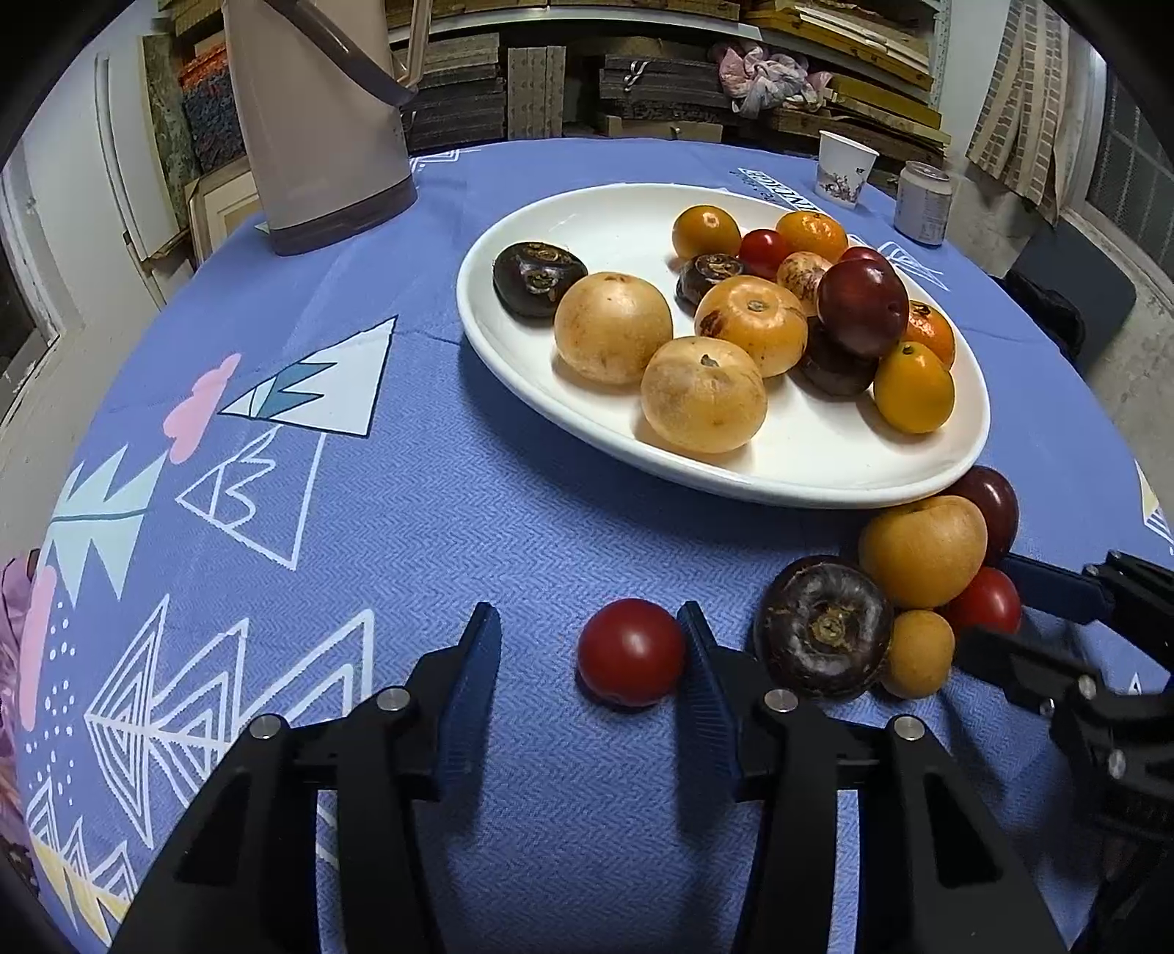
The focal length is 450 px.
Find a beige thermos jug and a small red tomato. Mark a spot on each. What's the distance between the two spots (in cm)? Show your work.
Beige thermos jug: at (340, 160), depth ≈ 25.4 cm
Small red tomato: at (629, 647), depth ≈ 10.1 cm
Offset in the image plane ≈ 38.6 cm
Depth offset = 25.4 − 10.1 = 15.3 cm
Straight-line distance = √(offset in the image plane² + depth offset²) = √(38.6² + 15.3²) = 41.5 cm
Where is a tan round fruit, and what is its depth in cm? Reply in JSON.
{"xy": [613, 319], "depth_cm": 14.5}
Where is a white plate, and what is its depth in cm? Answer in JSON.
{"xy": [817, 452], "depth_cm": 15.5}
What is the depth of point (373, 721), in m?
0.069
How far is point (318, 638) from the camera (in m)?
0.121
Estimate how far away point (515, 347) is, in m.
0.174
